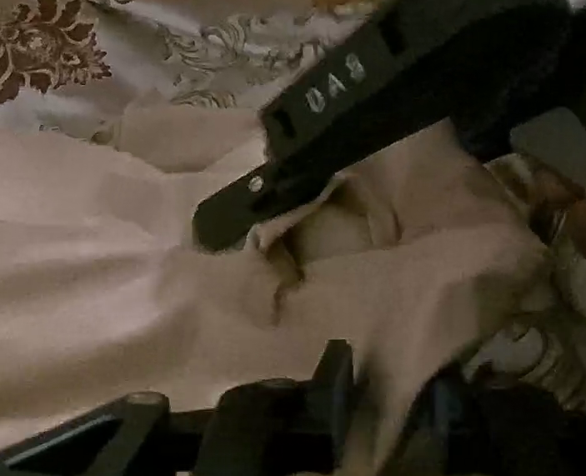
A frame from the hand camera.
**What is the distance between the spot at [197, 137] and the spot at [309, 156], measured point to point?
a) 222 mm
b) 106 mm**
a

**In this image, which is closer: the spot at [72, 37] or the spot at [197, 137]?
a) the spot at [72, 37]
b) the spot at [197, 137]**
b

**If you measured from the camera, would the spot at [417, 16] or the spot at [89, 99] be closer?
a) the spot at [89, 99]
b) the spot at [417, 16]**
b

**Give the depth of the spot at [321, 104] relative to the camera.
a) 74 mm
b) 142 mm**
b

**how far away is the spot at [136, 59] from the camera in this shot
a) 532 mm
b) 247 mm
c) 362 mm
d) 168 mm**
a

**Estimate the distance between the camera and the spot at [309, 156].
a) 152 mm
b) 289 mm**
a

